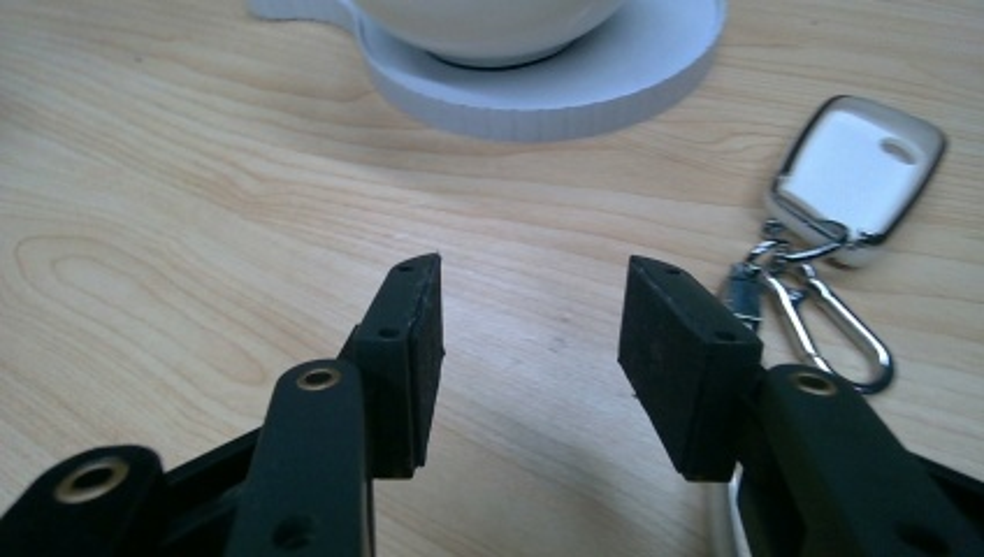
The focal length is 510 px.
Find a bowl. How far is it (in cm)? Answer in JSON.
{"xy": [479, 33], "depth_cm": 17.2}
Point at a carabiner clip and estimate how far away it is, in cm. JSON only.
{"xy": [790, 295], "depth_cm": 14.4}
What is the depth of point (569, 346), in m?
0.147
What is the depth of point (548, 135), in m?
0.196
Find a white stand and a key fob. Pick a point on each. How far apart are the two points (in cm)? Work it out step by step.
White stand: pixel (630, 68), depth ~ 19.9 cm
Key fob: pixel (866, 154), depth ~ 16.4 cm
Offset across the image ~ 8.0 cm
Depth offset = 19.9 - 16.4 = 3.5 cm
Distance = sqrt(offset across the image**2 + depth offset**2) = sqrt(8.0**2 + 3.5**2) = 8.7 cm
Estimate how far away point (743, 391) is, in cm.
7.4
